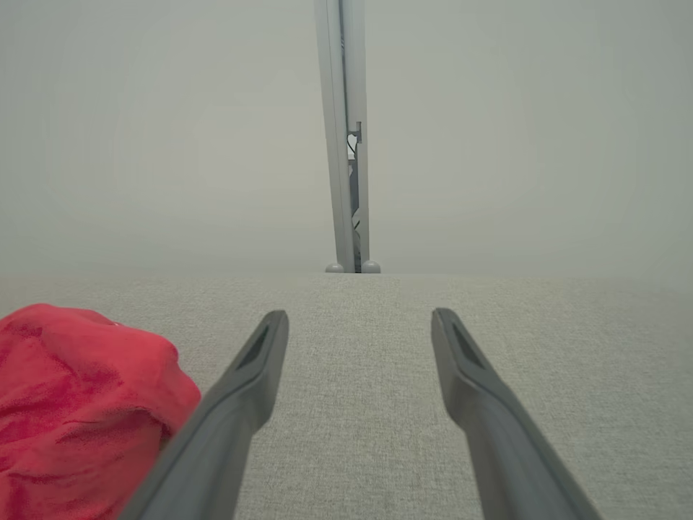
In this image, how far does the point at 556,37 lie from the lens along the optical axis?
1.760 ft

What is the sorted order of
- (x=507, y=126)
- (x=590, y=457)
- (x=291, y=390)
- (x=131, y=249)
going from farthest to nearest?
(x=131, y=249)
(x=507, y=126)
(x=291, y=390)
(x=590, y=457)

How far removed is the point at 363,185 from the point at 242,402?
0.627 metres

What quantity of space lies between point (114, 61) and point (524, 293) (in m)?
0.732

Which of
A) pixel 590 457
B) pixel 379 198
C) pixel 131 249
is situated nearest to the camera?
pixel 590 457

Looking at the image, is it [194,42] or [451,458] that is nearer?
[451,458]

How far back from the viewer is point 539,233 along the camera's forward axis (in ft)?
2.175

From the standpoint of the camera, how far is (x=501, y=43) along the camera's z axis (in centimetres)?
55.0

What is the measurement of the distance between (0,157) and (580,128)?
1.080 meters

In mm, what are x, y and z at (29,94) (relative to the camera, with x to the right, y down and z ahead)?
(-577, -300, 658)

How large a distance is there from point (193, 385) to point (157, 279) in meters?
0.289

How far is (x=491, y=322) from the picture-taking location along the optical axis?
307 millimetres

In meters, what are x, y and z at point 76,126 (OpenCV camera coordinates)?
(-0.501, -0.247, 0.675)

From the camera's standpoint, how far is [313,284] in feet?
1.295

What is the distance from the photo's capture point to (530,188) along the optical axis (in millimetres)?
632

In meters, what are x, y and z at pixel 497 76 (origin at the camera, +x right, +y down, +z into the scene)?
(0.236, -0.287, 0.569)

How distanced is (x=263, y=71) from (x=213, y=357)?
0.507 meters

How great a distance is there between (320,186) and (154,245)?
0.384 m

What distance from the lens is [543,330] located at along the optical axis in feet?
0.964

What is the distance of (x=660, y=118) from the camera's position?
0.555 metres

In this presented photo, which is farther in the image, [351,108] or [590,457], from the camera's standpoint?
[351,108]

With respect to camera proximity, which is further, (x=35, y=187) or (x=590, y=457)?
(x=35, y=187)

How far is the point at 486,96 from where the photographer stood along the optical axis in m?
0.583
